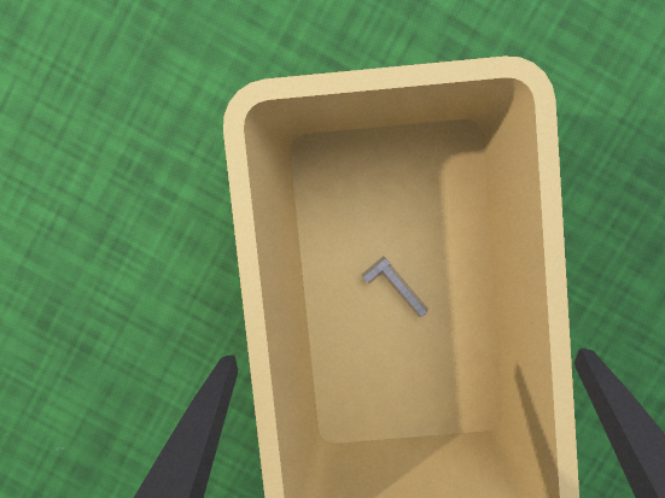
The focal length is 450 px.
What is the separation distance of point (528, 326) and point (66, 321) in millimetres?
247

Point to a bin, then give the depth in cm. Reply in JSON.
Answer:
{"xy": [355, 346], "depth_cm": 25.2}

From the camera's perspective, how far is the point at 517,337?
20.3cm

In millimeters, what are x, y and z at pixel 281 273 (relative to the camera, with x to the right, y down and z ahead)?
(-21, 10, 203)

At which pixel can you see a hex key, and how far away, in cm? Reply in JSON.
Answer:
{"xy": [396, 283], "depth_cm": 24.0}

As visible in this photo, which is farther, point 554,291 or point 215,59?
point 215,59

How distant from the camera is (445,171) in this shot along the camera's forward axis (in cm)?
23.6

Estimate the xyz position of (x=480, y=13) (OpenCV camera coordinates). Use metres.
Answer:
(0.079, -0.125, 0.228)

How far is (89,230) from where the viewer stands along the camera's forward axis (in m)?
0.265

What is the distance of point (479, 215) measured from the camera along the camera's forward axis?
23.6 cm

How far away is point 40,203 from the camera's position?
26.6 centimetres

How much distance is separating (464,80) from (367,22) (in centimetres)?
10.6

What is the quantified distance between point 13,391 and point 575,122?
348 mm

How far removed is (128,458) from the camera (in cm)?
27.7

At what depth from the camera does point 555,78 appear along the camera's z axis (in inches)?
8.94

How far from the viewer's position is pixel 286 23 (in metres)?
0.240

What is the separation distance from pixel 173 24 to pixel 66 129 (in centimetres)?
8.2
